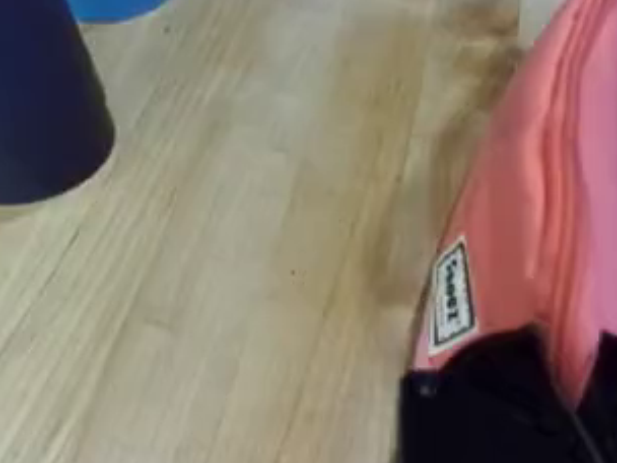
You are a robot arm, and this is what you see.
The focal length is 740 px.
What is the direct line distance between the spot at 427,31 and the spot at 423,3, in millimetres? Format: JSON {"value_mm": 25}
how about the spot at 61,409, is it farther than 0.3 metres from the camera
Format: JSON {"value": false}
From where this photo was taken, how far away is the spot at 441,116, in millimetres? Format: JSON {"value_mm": 355}
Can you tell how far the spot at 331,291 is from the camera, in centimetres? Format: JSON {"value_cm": 28.9}
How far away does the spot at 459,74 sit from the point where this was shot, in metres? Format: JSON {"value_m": 0.375}
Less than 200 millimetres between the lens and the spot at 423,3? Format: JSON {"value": false}
